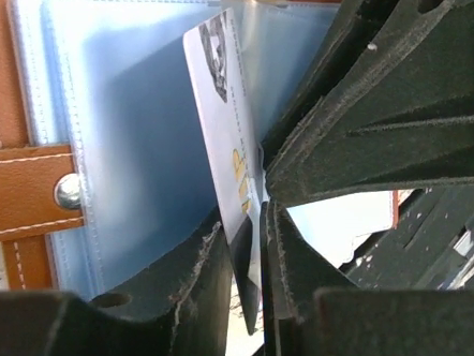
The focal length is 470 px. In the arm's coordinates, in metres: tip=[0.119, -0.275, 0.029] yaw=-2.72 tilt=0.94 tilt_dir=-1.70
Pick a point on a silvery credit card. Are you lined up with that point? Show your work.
Silvery credit card: pixel (209, 41)
Going straight down, the gripper lands at: (250, 212)
Error right in the picture ≈ -0.021 m
Error up in the picture ≈ 0.050 m
Picture right, in the arm's axes = (cos(yaw), sin(yaw)) = (cos(-2.72), sin(-2.72)) = (-0.912, -0.409)
Picture up, in the arm's axes = (-sin(yaw), cos(yaw)) = (0.409, -0.912)
Move = error right × picture right + error up × picture up = -0.021 × (-0.912, -0.409) + 0.050 × (0.409, -0.912) = (0.040, -0.037) m
Target = tip + move = (0.119, -0.275) + (0.040, -0.037) = (0.159, -0.312) m
Distance to move = √(0.040² + (-0.037)²) = 0.054 m
Lined up (within 0.02 m)? 0.054 ≥ 0.02, so no
